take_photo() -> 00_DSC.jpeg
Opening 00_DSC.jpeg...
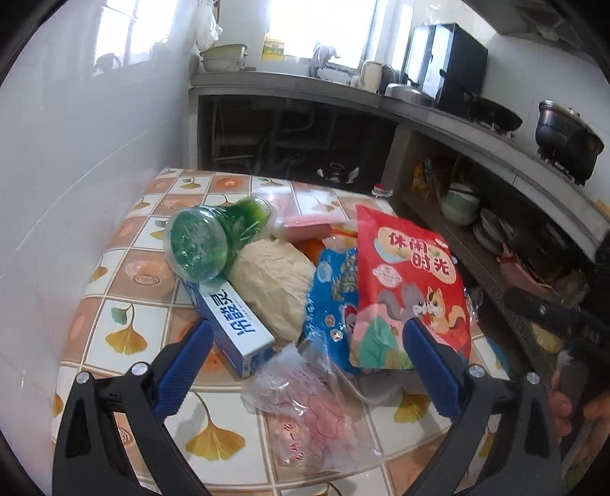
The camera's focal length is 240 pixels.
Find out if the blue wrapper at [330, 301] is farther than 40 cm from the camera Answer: No
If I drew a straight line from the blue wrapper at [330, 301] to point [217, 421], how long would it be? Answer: Approximately 15.4 cm
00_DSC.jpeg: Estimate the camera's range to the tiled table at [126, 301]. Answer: Approximately 22.1 cm
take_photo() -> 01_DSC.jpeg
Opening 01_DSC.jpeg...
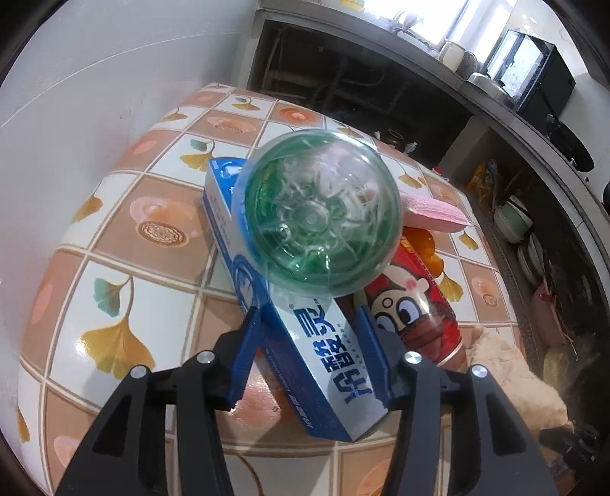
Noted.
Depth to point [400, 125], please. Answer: Approximately 114.1 cm
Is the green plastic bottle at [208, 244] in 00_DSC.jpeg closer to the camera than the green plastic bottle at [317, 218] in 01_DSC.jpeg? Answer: No
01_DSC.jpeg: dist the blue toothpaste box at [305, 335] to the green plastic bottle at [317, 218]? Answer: Approximately 5.7 cm
